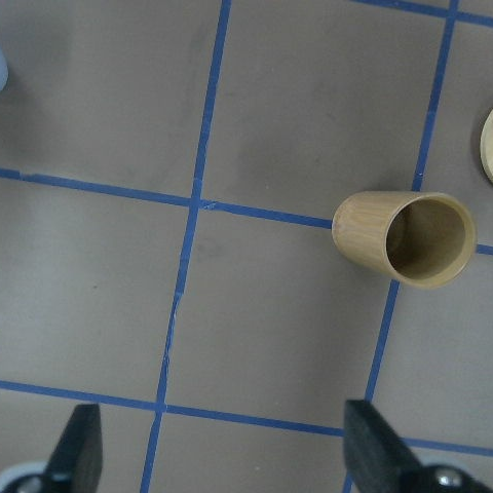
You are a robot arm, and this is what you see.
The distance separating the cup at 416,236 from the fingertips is 42.1 cm.
